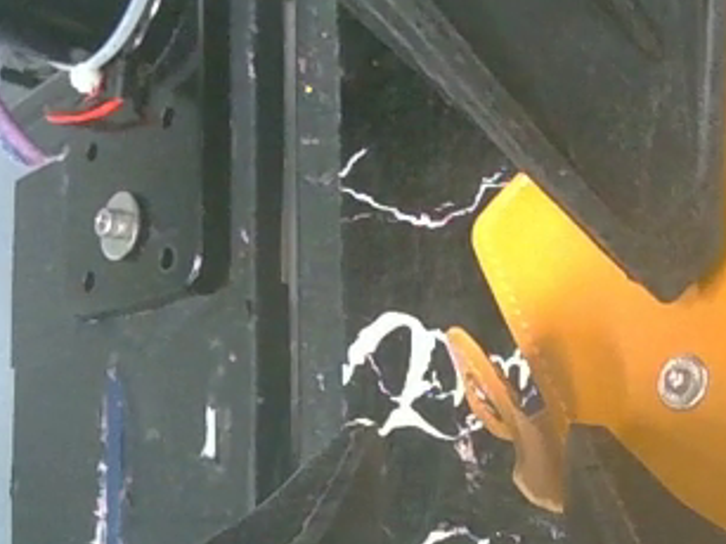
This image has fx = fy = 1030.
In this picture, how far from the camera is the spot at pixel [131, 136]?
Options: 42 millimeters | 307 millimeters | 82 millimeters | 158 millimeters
307 millimeters
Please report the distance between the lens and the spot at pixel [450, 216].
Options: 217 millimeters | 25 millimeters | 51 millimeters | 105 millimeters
217 millimeters
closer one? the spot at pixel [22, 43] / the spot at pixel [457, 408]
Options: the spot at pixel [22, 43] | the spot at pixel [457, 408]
the spot at pixel [457, 408]
